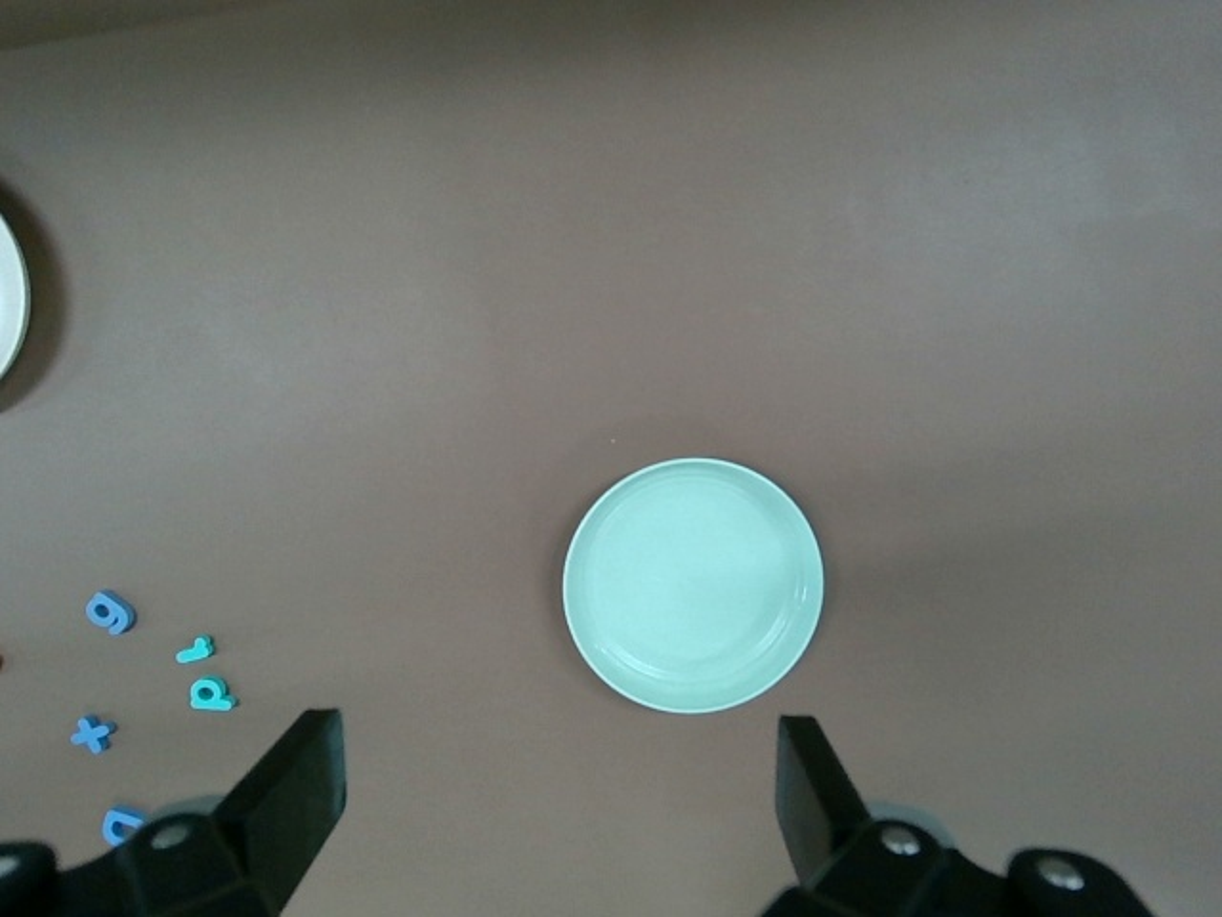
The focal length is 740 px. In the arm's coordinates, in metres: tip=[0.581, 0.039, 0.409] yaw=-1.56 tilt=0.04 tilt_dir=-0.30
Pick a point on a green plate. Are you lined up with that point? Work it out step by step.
Green plate: pixel (694, 564)
Spot straight below the gripper: (589, 498)
Error right in the picture: about 0.080 m
Error up in the picture: about -0.052 m
Picture right, in the arm's axes = (cos(yaw), sin(yaw)) = (cos(-1.56), sin(-1.56)) = (0.011, -1.000)
Picture up, in the arm's axes = (-sin(yaw), cos(yaw)) = (1.000, 0.011)
Move = error right * picture right + error up * picture up = 0.080 * (0.011, -1.000) + (-0.052) * (1.000, 0.011) = (-0.051, -0.081) m
Target = tip + move = (0.581, 0.039) + (-0.051, -0.081) = (0.530, -0.042) m
Distance to move = sqrt((-0.051)^2 + (-0.081)^2) = 0.096 m
Lined up (within 0.02 m)? 0.096 >= 0.02, so no
